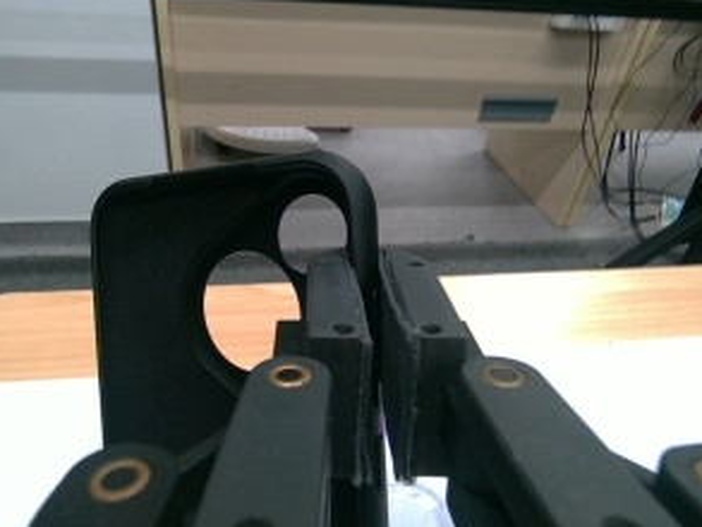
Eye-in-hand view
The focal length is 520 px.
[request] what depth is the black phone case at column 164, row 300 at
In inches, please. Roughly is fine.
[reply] 5 inches.
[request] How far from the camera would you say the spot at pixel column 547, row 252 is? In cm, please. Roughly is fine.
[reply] 160 centimetres.
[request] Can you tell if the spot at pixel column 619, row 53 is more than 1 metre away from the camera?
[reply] Yep.
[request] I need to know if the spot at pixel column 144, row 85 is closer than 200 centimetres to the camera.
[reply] Yep.
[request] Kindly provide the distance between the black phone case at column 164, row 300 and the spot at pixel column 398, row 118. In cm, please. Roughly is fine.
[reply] 133 centimetres.
